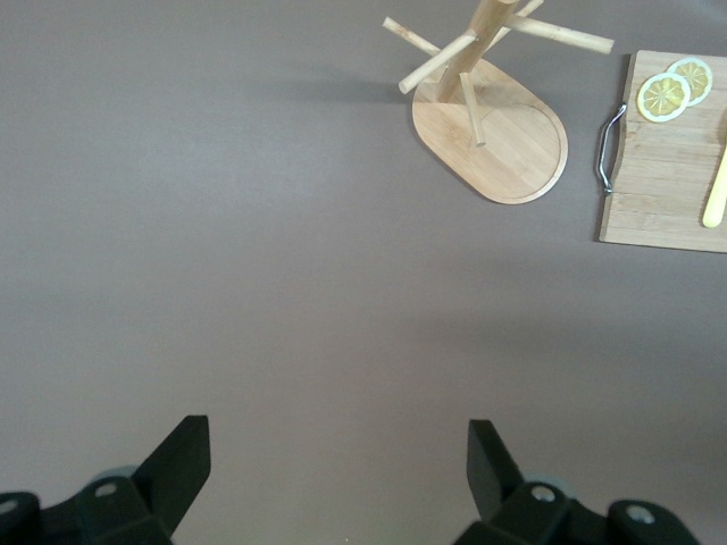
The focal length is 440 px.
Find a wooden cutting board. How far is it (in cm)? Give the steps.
Location: (667, 161)
Edge pixels: (662, 247), (679, 53)
Apparent span = √((679 − 662)² + (247 − 53)²) = 195 px
Actual span ≈ 24.0 cm
Distance = focal length × actual span ÷ apparent span = 440 × 24.0 ÷ 195 = 54.2 cm
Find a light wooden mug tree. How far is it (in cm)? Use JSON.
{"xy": [511, 130], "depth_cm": 56.9}
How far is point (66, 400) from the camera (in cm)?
65.3
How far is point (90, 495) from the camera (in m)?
0.100
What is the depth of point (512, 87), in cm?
56.1
